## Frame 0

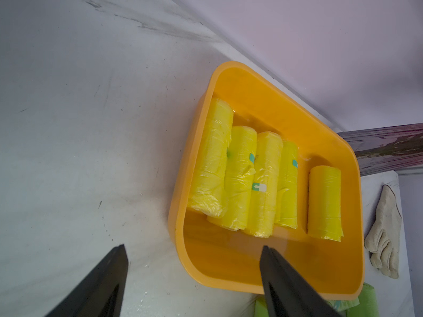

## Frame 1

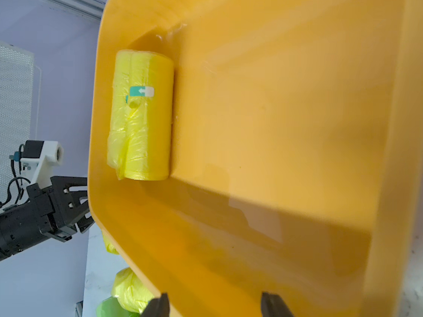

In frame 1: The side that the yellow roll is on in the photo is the left.
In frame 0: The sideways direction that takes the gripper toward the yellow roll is right.
